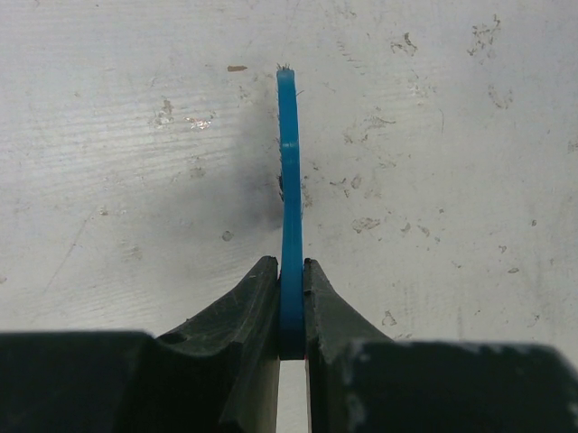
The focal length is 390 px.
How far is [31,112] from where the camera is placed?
232mm

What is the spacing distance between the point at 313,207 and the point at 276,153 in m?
0.046

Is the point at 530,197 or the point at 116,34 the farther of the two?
the point at 530,197

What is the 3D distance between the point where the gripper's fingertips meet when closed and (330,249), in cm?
14.0

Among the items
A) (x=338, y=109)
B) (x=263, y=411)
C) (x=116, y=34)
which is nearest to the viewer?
(x=263, y=411)

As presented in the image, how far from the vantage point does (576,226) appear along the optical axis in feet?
1.111

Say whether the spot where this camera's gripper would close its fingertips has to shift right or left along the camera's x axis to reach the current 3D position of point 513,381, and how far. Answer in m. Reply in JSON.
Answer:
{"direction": "right", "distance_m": 0.017}

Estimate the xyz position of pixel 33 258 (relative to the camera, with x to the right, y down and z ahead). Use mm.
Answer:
(-154, 25, 241)

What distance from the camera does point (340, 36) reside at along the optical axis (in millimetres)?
269

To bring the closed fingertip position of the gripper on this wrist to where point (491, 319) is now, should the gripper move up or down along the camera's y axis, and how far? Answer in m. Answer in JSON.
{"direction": "down", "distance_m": 0.071}

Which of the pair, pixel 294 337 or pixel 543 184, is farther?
pixel 543 184

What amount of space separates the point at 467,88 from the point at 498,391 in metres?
0.314

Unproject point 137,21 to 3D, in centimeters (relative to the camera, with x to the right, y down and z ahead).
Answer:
(-9.1, -11.8, 24.0)

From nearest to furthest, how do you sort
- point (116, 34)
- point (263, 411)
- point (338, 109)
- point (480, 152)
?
point (263, 411) < point (116, 34) < point (338, 109) < point (480, 152)

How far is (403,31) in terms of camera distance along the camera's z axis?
280 mm

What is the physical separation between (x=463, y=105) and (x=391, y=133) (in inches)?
2.59

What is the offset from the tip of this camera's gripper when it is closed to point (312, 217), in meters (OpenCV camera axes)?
(0.016, -0.018, 0.130)

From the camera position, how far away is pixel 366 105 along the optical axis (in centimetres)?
28.0

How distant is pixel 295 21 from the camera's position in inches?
10.29

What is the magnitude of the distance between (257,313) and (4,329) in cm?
22.8

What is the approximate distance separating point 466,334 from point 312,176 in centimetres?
19.1

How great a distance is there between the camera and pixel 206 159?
0.848 feet

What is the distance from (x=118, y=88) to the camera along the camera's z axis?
0.242m

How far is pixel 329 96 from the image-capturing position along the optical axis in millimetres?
273

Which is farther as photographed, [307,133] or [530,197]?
[530,197]

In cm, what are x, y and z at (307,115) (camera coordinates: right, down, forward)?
(1.3, -7.0, 27.0)

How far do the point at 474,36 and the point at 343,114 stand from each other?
12.4cm
